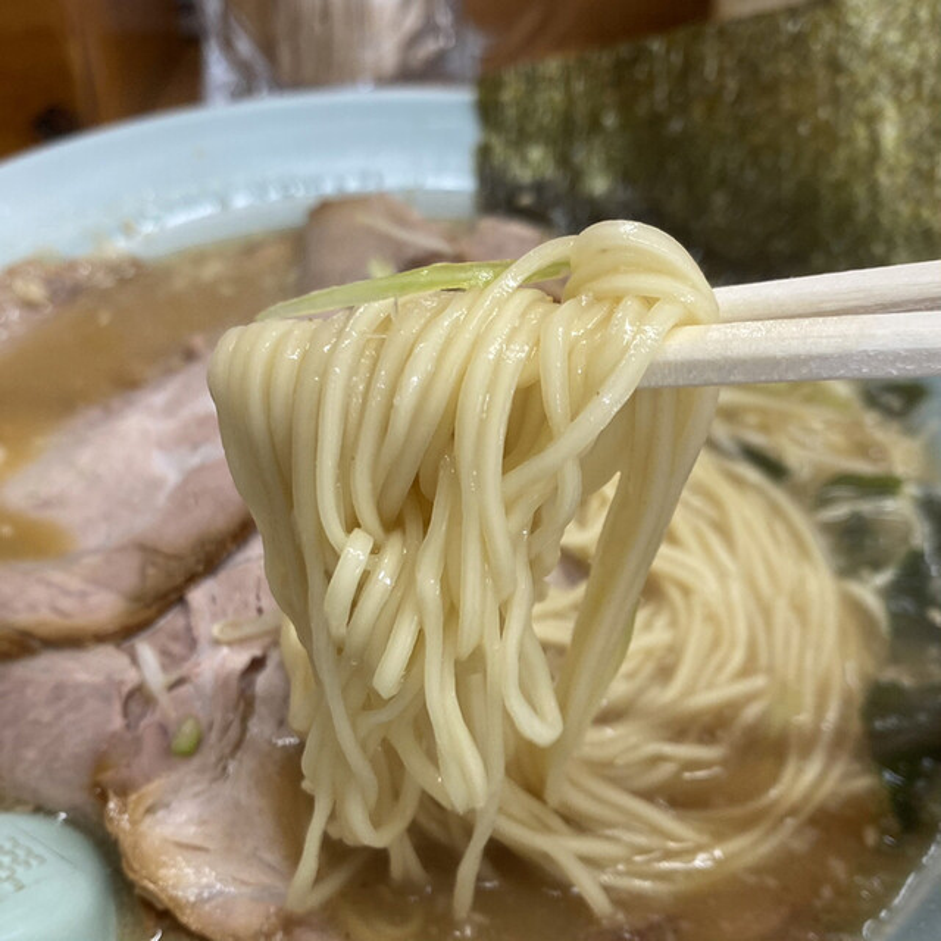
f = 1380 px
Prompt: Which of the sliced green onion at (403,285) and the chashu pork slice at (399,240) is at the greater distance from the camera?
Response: The chashu pork slice.

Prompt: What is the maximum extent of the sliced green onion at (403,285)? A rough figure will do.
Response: About 3 cm.

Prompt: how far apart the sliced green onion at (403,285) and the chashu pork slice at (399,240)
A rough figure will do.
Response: About 12 cm.

